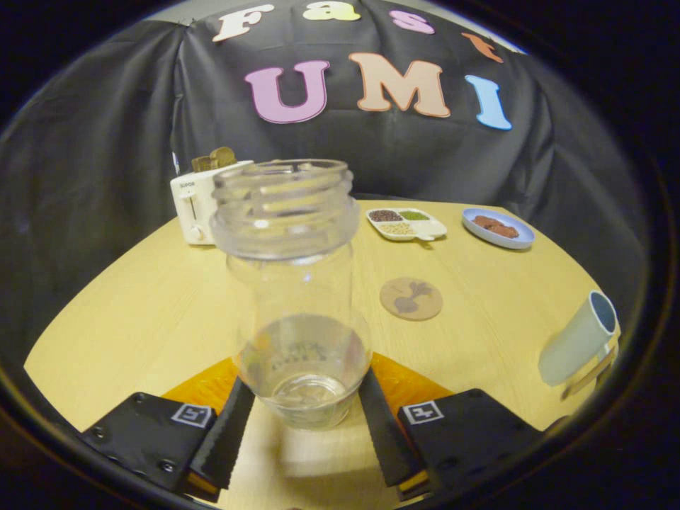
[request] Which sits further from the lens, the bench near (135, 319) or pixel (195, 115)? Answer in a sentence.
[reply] Comparing the bench near (135, 319) and pixel (195, 115), the more distant object is pixel (195, 115).
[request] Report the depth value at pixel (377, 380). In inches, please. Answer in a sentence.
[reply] The camera sees pixel (377, 380) at a depth of 4.1 inches.
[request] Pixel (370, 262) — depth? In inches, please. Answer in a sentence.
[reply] The distance between the lens and pixel (370, 262) is 13.8 inches.
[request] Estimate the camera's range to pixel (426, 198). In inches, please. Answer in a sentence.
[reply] Pixel (426, 198) is at a depth of 30.8 inches.
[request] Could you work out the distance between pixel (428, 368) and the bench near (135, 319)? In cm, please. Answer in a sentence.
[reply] The Euclidean distance from pixel (428, 368) to the bench near (135, 319) measures 36.2 centimetres.
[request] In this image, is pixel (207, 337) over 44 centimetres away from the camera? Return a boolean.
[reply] False
